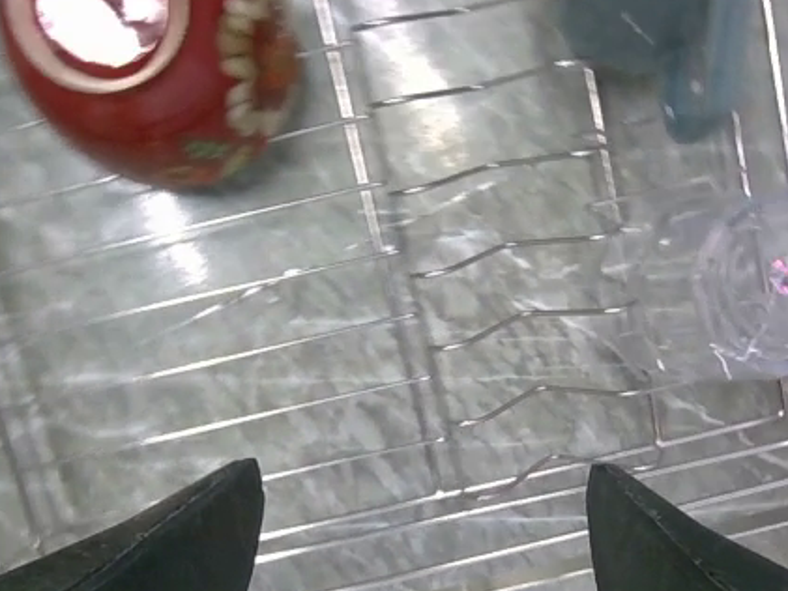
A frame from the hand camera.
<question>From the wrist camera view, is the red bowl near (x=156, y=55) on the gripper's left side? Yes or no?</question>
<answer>yes</answer>
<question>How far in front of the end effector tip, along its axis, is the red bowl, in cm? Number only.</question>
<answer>16.9</answer>
